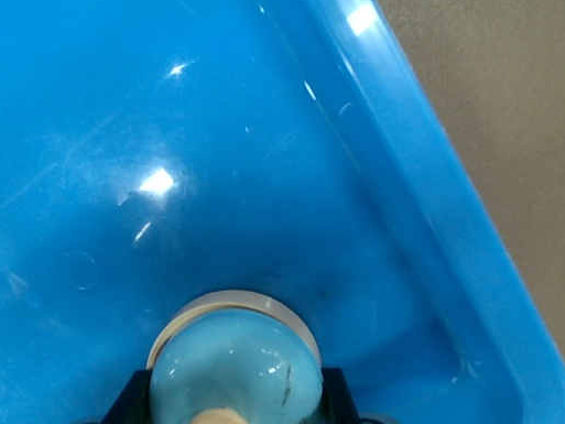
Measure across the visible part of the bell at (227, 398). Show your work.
Actual span ~ 5.4 cm
Opposite edges: (151, 398), (319, 398)
Span in the image = 319 - 151 = 168 px
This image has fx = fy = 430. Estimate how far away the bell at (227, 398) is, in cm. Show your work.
Depth = focal length * actual span / span in the image = 430 * 5.4 / 168 = 13.8 cm
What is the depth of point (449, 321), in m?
0.15
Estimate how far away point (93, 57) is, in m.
0.15
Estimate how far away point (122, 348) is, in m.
0.18
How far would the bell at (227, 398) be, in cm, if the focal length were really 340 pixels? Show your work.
Depth = focal length * actual span / span in the image = 340 * 5.4 / 168 = 10.9 cm
